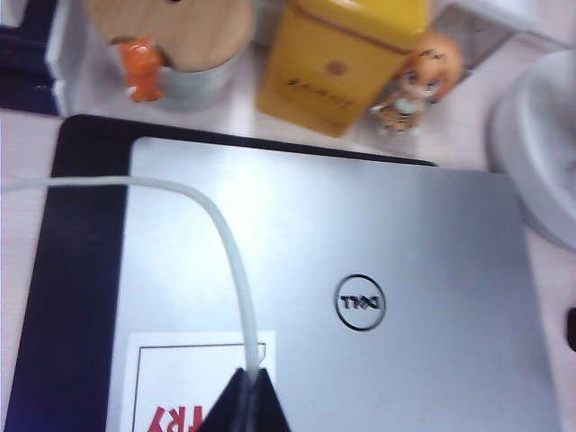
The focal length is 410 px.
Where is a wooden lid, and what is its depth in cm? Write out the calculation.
Pixel: (199, 33)
Edge pixels: (103, 36), (249, 36)
Span in pixels = 249 - 103 = 146 px
Real span ≈ 8.8 cm
Depth = focal length · real span / span in pixels = 410 · 8.8 / 146 = 24.7 cm
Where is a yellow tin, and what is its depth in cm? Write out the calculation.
Pixel: (338, 49)
Edge pixels: (277, 34), (393, 73)
Span in pixels = √((393 - 277)² + (73 - 34)²) = 122 px
Real span ≈ 8.1 cm
Depth = focal length · real span / span in pixels = 410 · 8.1 / 122 = 27.2 cm
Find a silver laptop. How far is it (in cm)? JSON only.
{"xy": [389, 270], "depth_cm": 31.0}
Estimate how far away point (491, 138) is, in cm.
40.3
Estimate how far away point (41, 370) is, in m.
0.25
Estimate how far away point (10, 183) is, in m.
0.27
